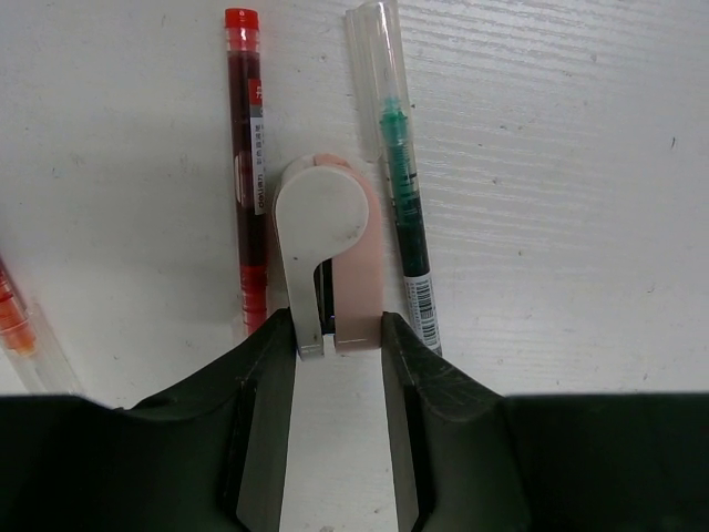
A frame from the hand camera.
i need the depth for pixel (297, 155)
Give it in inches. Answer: 5 in.
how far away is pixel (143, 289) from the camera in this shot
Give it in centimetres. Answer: 15 cm.
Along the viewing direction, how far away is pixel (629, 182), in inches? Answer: 6 in.
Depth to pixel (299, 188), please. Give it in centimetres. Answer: 12 cm.
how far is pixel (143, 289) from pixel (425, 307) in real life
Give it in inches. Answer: 4 in.
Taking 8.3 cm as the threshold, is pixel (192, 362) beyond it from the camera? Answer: Yes.
